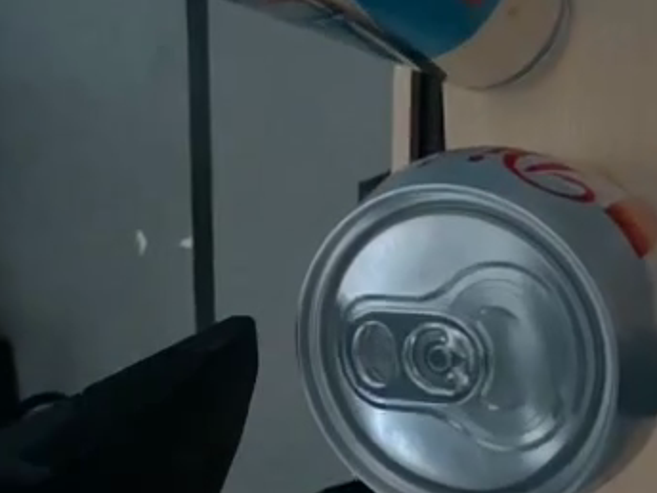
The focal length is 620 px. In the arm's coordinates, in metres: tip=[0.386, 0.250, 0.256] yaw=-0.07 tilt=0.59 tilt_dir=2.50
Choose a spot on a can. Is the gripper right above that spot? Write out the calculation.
Can: pixel (489, 300)
Spot straight below the gripper: (477, 350)
Error right in the picture: about 0.008 m
Error up in the picture: about 0.012 m
Picture right, in the arm's axes = (cos(yaw), sin(yaw)) = (cos(-0.07), sin(-0.07)) = (0.998, -0.070)
Picture up, in the arm's axes = (-sin(yaw), cos(yaw)) = (0.070, 0.998)
Move = error right * picture right + error up * picture up = 0.008 * (0.998, -0.070) + 0.012 * (0.070, 0.998) = (0.009, 0.011) m
New position = tip + move = (0.386, 0.250) + (0.009, 0.011) = (0.395, 0.261) m
Distance to move = sqrt(0.009^2 + 0.011^2) = 0.014 m
Lined up (within 0.02 m)? 0.014 < 0.02, so yes
